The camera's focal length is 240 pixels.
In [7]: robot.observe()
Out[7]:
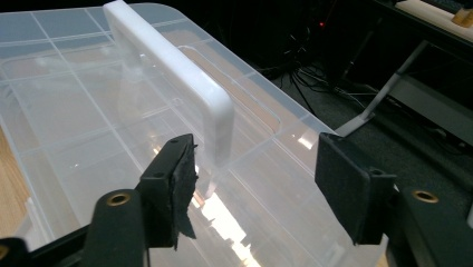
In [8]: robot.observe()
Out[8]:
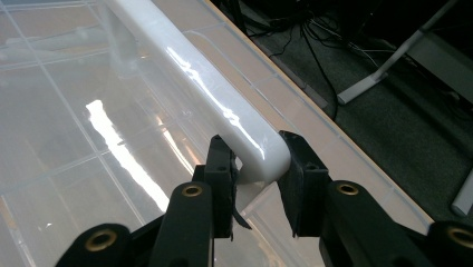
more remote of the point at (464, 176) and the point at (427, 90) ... The point at (427, 90).
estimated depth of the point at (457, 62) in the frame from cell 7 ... 4 ft.
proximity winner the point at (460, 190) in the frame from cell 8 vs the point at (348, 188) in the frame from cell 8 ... The point at (348, 188) in the frame from cell 8.
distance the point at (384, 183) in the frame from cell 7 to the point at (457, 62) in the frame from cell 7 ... 6 ft.
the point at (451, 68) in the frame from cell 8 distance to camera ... 4 ft.
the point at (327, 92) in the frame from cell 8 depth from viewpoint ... 5 ft.
